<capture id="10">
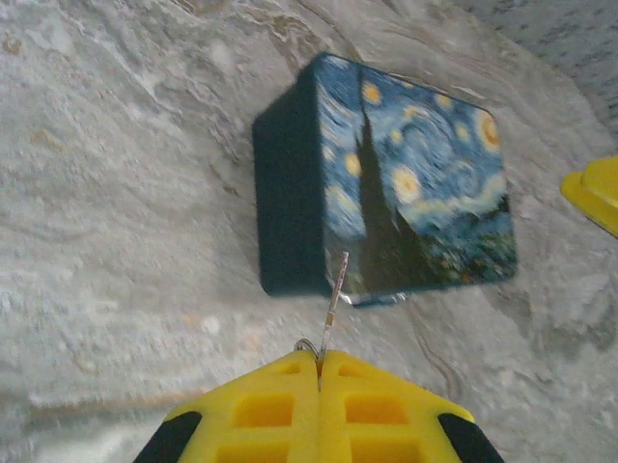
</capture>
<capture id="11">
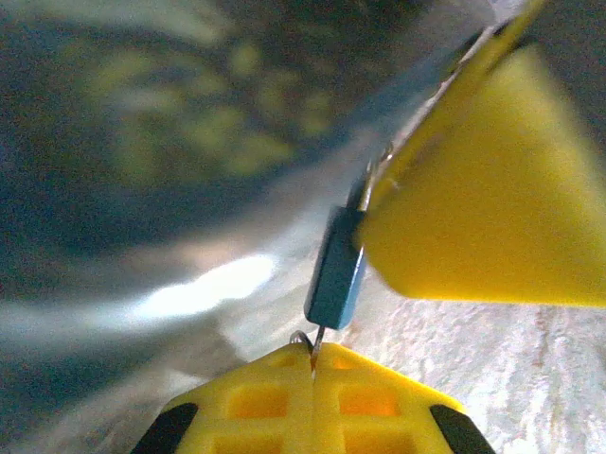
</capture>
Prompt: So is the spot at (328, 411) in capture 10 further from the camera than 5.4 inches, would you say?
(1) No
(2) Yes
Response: 1

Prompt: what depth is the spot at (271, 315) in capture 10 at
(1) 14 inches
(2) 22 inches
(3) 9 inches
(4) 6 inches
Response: 3

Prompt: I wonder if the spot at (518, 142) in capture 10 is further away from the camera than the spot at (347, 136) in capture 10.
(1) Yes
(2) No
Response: 1

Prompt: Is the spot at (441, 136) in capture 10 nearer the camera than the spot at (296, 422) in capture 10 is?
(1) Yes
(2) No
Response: 2

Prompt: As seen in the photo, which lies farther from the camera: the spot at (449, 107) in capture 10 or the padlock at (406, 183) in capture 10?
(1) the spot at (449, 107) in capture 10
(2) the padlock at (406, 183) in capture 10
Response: 1

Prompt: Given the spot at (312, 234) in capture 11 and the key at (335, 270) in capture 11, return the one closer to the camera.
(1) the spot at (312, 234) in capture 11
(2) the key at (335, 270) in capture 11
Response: 2

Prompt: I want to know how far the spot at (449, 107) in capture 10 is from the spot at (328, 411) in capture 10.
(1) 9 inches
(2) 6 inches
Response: 1

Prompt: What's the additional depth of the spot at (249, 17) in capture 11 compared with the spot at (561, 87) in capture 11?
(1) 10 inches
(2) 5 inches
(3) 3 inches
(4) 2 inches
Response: 2

